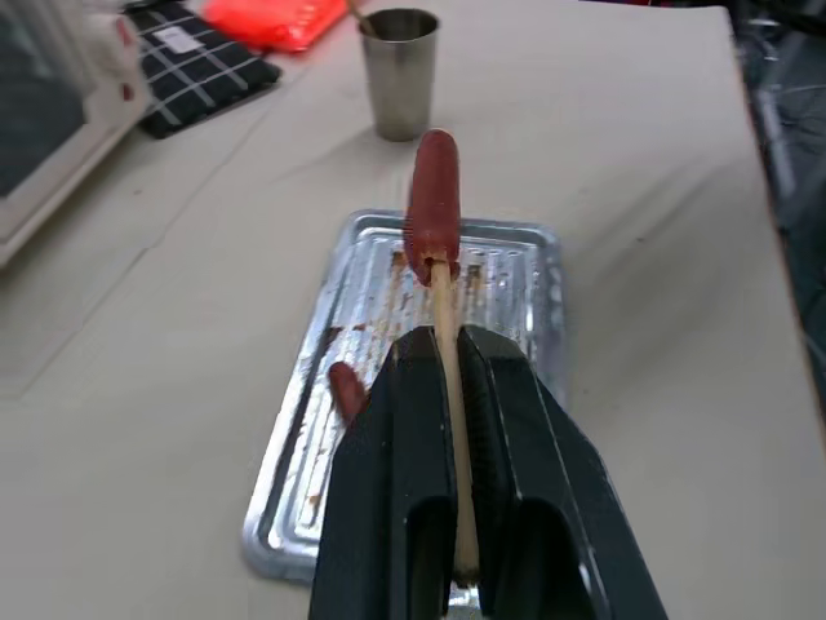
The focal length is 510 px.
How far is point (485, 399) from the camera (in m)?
0.072
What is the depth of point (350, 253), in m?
0.323
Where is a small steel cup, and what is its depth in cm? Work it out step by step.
Location: (398, 74)
Edges: (365, 71), (434, 77)
Apparent size = √((434 - 365)² + (77 - 71)²) = 69 px
Physical size ≈ 5.1 cm
Distance = focal length × physical size / apparent size = 510 × 5.1 / 69 = 37.7 cm
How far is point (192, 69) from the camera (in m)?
0.471
